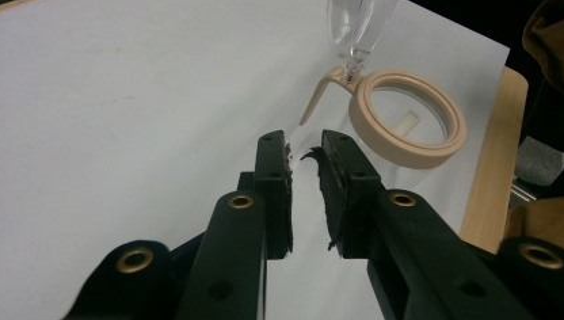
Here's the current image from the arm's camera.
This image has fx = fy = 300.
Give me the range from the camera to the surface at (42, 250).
around 193 mm
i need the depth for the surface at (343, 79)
around 214 mm
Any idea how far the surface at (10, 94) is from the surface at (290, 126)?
around 249 mm
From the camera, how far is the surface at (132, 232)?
around 210 mm
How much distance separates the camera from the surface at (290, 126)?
around 297 mm
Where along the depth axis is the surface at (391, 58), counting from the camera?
around 404 mm
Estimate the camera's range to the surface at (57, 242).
around 197 mm
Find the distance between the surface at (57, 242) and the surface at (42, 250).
around 9 mm
